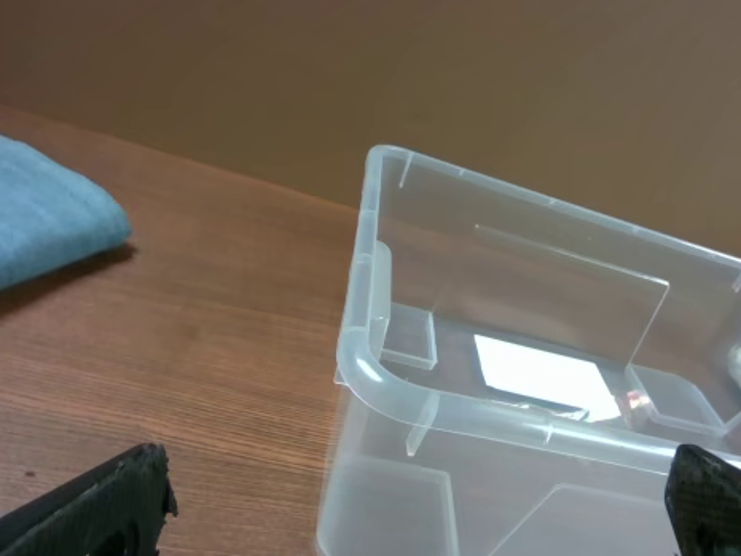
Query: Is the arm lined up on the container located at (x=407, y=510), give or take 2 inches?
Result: nope
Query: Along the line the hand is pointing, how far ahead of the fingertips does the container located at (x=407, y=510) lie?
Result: 8.0 centimeters
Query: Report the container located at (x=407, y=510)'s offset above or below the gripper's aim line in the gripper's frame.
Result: down: 10.3 centimeters
